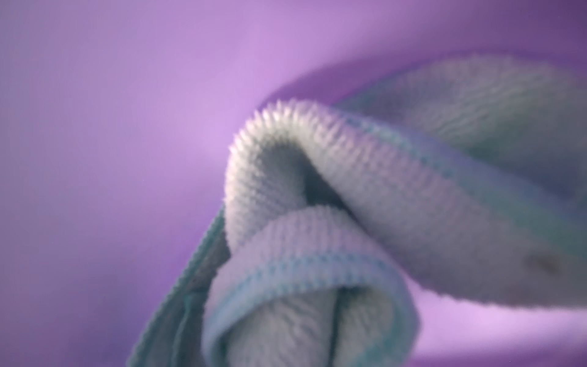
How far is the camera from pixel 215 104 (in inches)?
2.46

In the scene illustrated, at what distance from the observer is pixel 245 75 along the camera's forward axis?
5.9 cm

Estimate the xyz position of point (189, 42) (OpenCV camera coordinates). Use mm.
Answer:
(-27, -35, 55)

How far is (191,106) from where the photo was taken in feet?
0.204

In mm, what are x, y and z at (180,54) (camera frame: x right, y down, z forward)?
(-30, -32, 56)

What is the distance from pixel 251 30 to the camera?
0.055 meters

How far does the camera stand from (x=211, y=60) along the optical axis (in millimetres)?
57

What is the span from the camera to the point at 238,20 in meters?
0.054

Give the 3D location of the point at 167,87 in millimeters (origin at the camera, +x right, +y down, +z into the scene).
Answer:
(-35, -25, 59)

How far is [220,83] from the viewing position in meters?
0.060

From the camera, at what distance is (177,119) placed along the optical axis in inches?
2.50

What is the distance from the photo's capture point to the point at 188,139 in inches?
2.59
